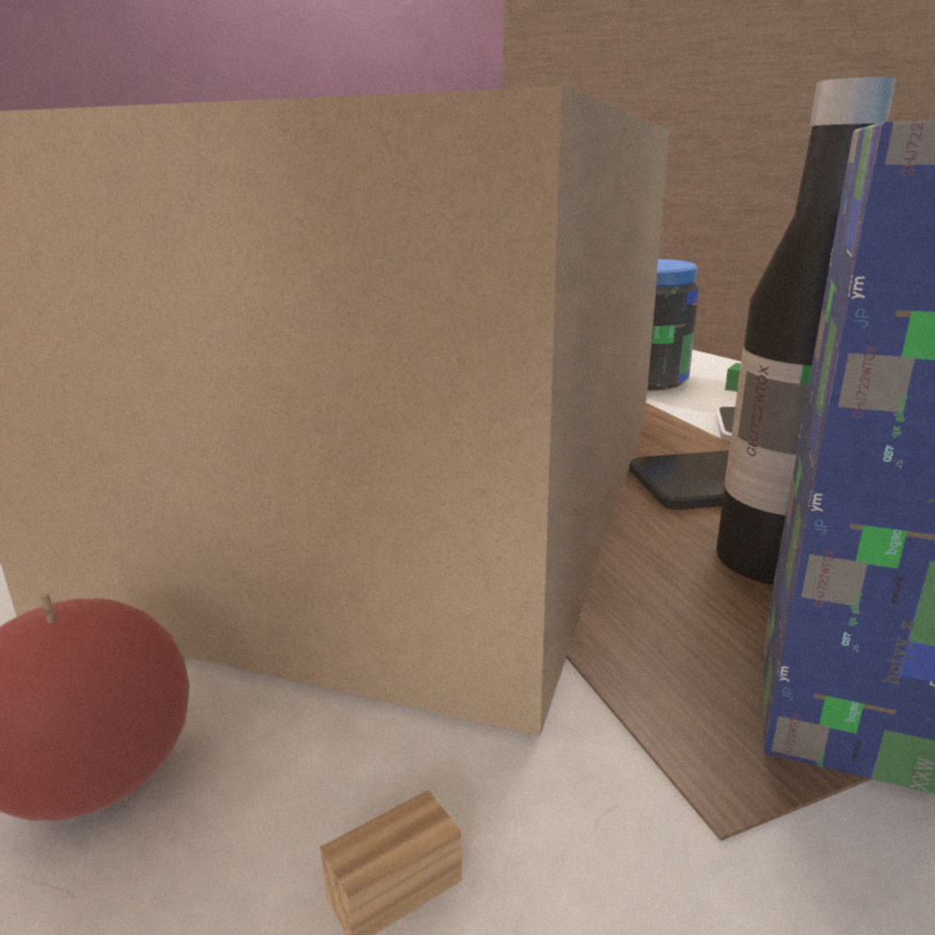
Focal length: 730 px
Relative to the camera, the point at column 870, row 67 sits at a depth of 125.3 in.
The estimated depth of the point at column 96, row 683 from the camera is 8.9 in.
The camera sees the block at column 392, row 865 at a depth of 8.1 in.
